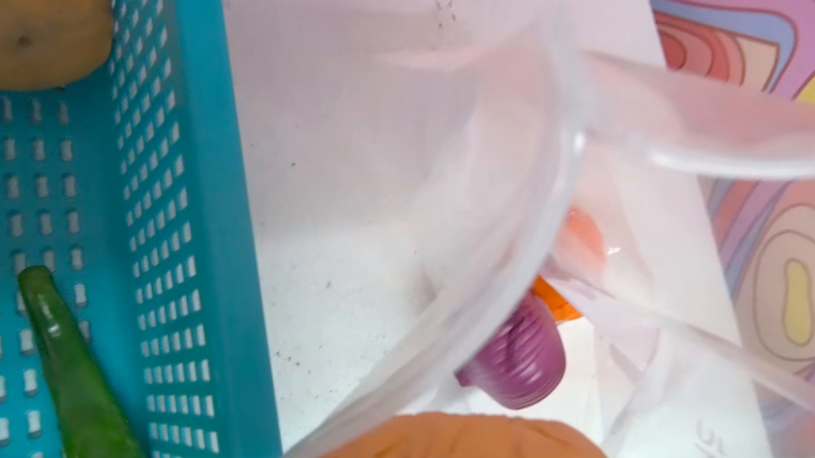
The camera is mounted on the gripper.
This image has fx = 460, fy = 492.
Prompt: Distance of the purple onion from the lens? No need to be exact. Say it as you would aloud.
Response: Two hundred sixty-seven millimetres

Prompt: What does the purple onion measure across? No need to be exact. Say it as you would aloud.
Response: Fifty-seven millimetres

